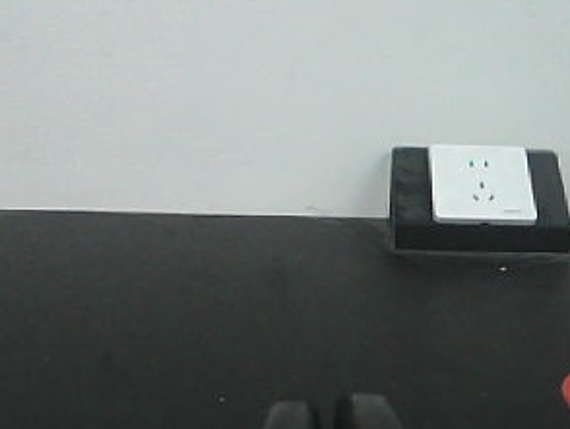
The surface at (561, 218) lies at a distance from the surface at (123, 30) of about 0.407 m.
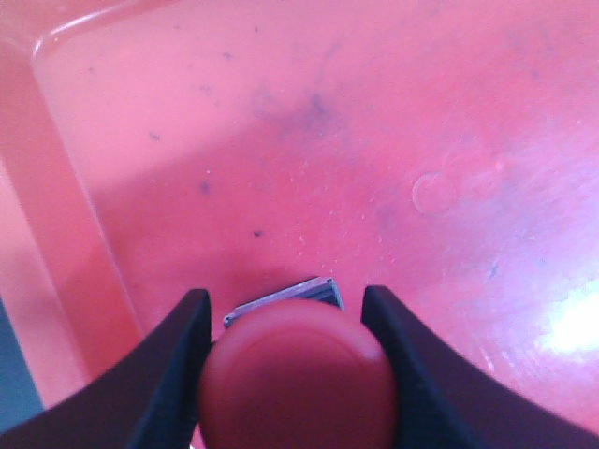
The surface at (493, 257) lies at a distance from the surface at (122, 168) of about 0.142 m.
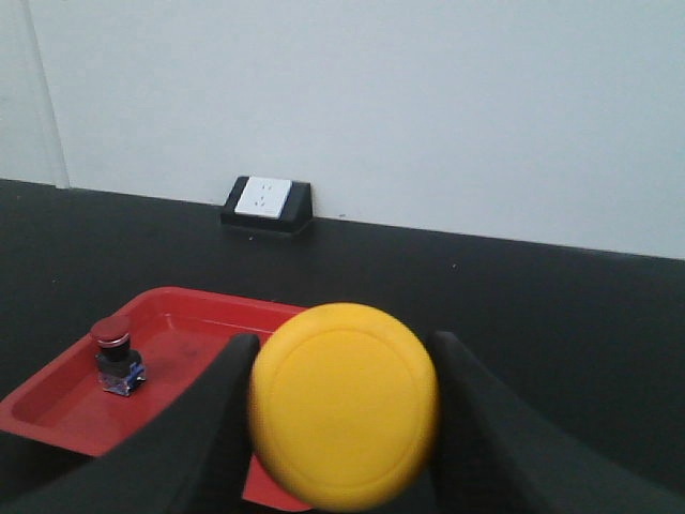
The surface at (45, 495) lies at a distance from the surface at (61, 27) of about 1.162 m.
